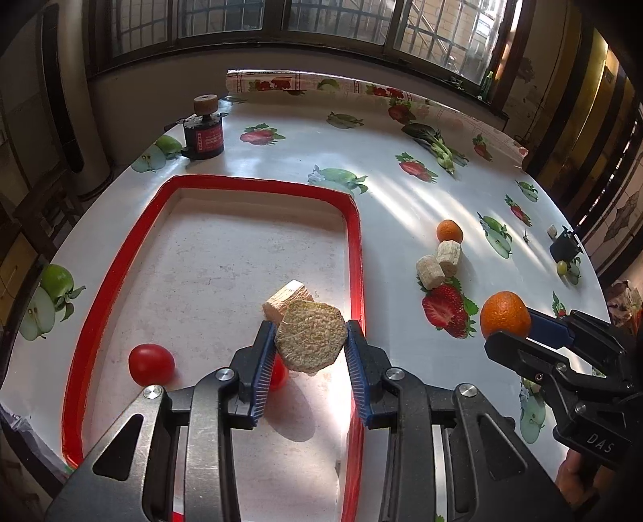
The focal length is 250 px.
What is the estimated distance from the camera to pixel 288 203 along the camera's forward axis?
258 millimetres

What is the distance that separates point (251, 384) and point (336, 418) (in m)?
0.107

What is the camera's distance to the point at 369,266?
234mm

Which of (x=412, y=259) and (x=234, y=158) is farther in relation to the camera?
(x=234, y=158)

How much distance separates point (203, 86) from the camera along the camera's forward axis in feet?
3.510

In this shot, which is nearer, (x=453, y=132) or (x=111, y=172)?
(x=453, y=132)

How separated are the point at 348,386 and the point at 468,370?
11.9 cm

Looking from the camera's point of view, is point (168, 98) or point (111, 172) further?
point (111, 172)

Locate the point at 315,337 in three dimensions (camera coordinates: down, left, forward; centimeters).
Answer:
(3.2, -0.3, 10.3)

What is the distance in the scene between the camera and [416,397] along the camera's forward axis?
65 mm

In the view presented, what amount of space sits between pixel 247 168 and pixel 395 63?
1.156 metres

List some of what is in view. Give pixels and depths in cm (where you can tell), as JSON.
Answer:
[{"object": "green grape", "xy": [562, 267]}, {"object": "tan chunk", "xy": [287, 299]}, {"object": "flat tan sugarcane slice", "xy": [312, 336], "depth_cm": 10.3}, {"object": "red-rimmed tray", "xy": [356, 241], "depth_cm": 21.7}, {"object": "cork lid", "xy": [205, 104], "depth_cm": 25.7}]

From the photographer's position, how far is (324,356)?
9.9cm

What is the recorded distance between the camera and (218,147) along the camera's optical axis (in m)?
0.316

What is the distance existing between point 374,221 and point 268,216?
0.119 meters

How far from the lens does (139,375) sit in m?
0.122

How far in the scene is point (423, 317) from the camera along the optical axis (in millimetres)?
207

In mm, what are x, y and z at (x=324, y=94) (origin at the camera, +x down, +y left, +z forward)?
(-382, -35, 465)
